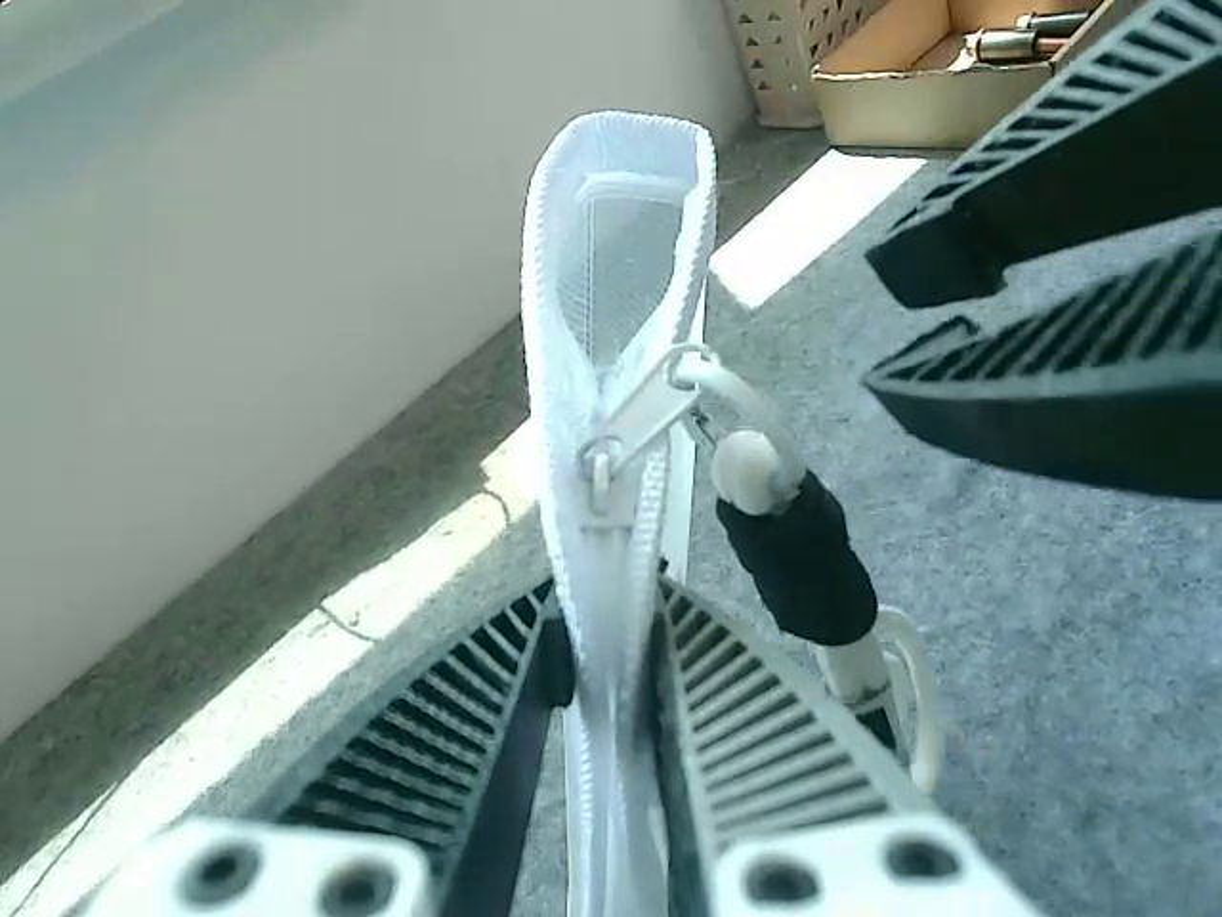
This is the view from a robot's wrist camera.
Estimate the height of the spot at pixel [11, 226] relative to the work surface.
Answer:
Its height is 18.0 centimeters.
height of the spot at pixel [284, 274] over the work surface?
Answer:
It's 9.2 centimeters up.
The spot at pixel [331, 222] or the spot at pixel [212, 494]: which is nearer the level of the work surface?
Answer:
It's the spot at pixel [212, 494].
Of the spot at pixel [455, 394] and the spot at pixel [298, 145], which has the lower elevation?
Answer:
The spot at pixel [455, 394] is lower.
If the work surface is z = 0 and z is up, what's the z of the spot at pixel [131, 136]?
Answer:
It's 18.4 centimeters up.
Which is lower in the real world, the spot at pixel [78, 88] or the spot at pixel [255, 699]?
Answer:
The spot at pixel [255, 699] is lower.
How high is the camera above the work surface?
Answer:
The camera is at 26.0 centimeters.
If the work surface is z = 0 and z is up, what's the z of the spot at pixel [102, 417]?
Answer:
Its height is 8.6 centimeters.
